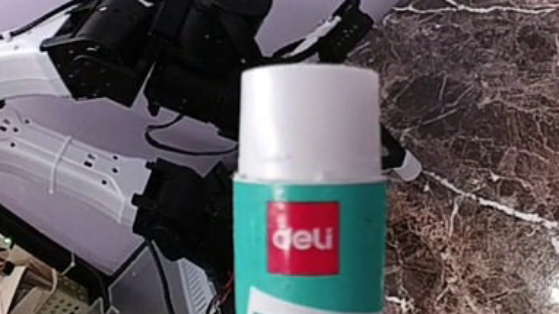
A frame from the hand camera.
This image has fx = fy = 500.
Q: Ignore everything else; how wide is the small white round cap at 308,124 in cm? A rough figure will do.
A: 2 cm
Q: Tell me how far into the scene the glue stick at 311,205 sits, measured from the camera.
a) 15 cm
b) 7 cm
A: b)
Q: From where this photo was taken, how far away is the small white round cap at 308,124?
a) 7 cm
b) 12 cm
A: a)
